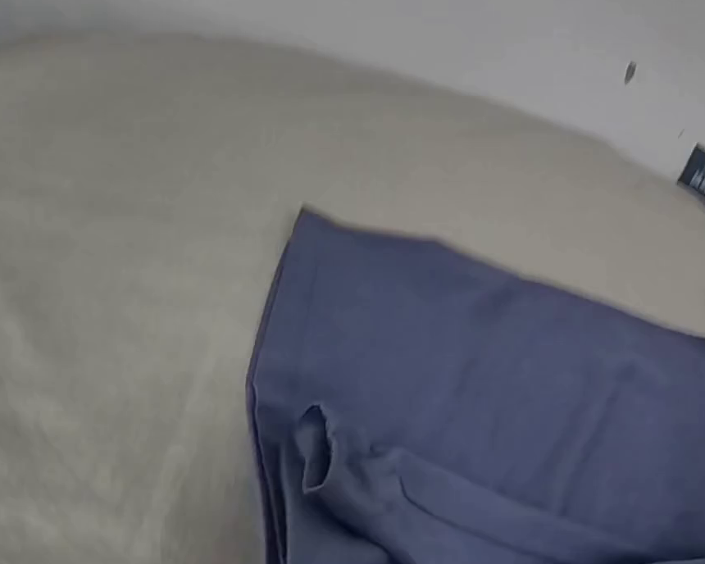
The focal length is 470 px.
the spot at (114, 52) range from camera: 0.679 m
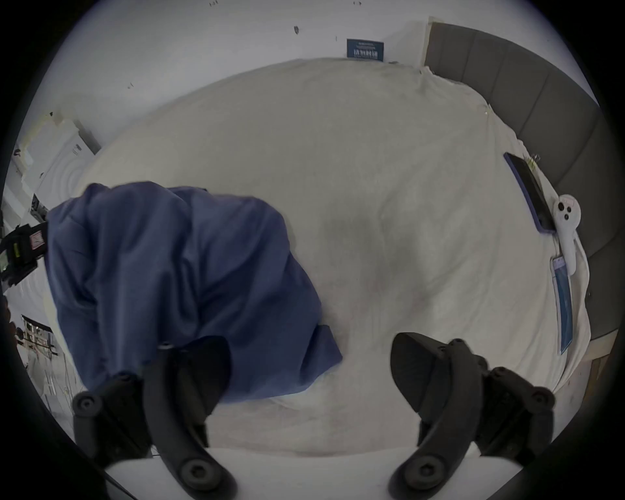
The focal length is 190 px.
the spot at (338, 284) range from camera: 0.156 m
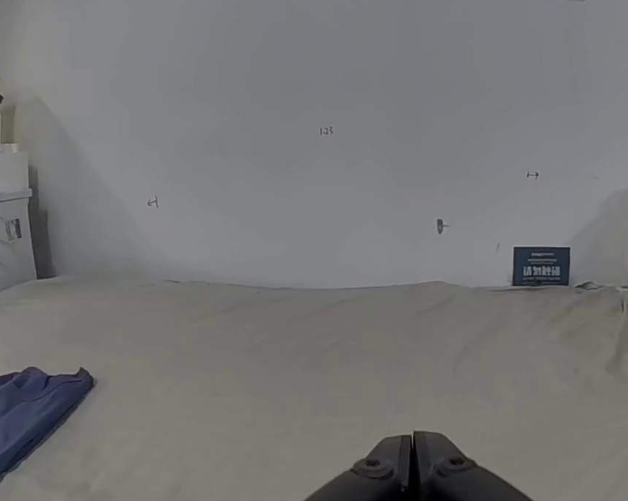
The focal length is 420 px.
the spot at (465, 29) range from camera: 1.041 m
